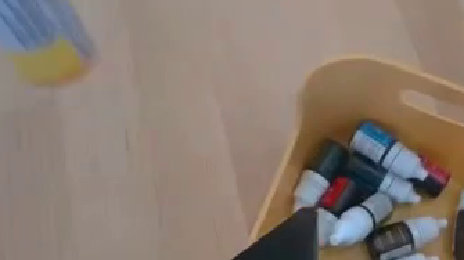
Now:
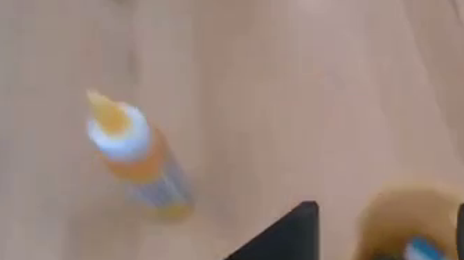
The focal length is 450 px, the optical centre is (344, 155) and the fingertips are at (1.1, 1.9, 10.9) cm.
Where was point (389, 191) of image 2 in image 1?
[330, 68]
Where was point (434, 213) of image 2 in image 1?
[382, 93]
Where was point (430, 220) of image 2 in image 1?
[377, 100]
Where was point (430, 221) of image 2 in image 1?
[377, 101]
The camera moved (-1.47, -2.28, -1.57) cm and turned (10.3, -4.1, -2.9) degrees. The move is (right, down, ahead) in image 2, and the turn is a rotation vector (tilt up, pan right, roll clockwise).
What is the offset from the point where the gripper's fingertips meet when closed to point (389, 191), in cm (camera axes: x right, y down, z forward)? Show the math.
Match in image 1: (330, 68)
Lens distortion: small
Without the rotation = (330, 68) rotated by (-10.3, 4.1, 2.9) degrees = (365, 150)
Shift in y = 150 - 191 = -41 px
Pixels from centre = 150 - 155 = -5 px
Depth = (focal length × move down - pixels from centre × move ahead) / shift = (450 × (-2.28) - (-5) × (-1.57)) / (-41) = (-1026 - 7.85) / (-41) = -1033.85 / (-41) = 25.2 cm
Right of the camera = (x - centre x) × depth / focal length = (389 - 344) × 25.2 / 450 = 2.5 cm
Down from the camera = (y - centre y) × depth / focal length = (191 - 155) × 25.2 / 450 = 2.0 cm
From the fingertips = (right, down, depth) - fingertips = (2.5, 2.0, 25.2) - (1.1, 1.9, 10.9) = (1.4, 0.1, 14.3) cm
Would the fingertips close on that exact spot? no
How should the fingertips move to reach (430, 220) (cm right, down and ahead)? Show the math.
Match in image 1: (377, 100)
Lens distortion: small
Without the rotation = (377, 100) rotated by (-10.3, 4.1, 2.9) degrees = (410, 184)
Shift in y = 184 - 220 = -36 px
Pixels from centre = 184 - 155 = 29 px
Depth = (focal length × move down - pixels from centre × move ahead) / shift = (450 × (-2.28) - 29 × (-1.57)) / (-36) = (-1026 - (-45.53)) / (-36) = -980.47 / (-36) = 27.2 cm
Right of the camera = (x - centre x) × depth / focal length = (430 - 344) × 27.2 / 450 = 5.2 cm
Down from the camera = (y - centre y) × depth / focal length = (220 - 155) × 27.2 / 450 = 3.9 cm
From the fingertips = (right, down, depth) - fingertips = (5.2, 3.9, 27.2) - (1.1, 1.9, 10.9) = (4.1, 2.0, 16.3) cm
Would the fingertips close on that exact spot? no
